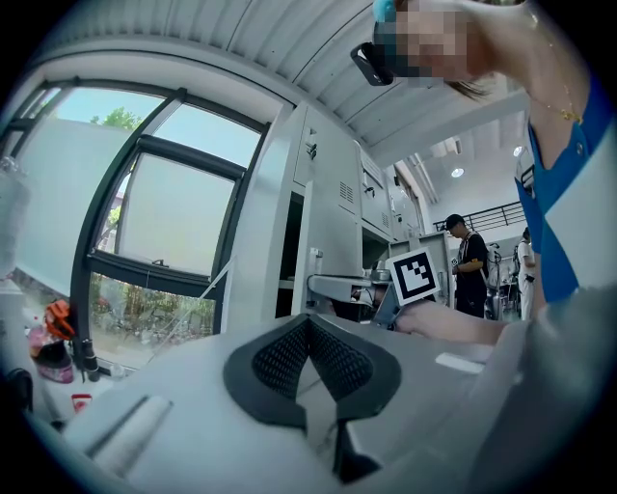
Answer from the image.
the grey lockers located at (341, 193) or the surface at (236, 141) farther away: The surface at (236, 141).
depth order the surface at (402, 165) vs the surface at (256, 197) - farther: The surface at (402, 165).
the grey lockers located at (341, 193) / the surface at (239, 186) distance: 85.2 centimetres.
depth at the surface at (206, 318): 75.1 centimetres.
the surface at (256, 197)–the surface at (206, 318) distance: 81.5 centimetres.
the surface at (239, 186) range from camera: 98.9 centimetres.
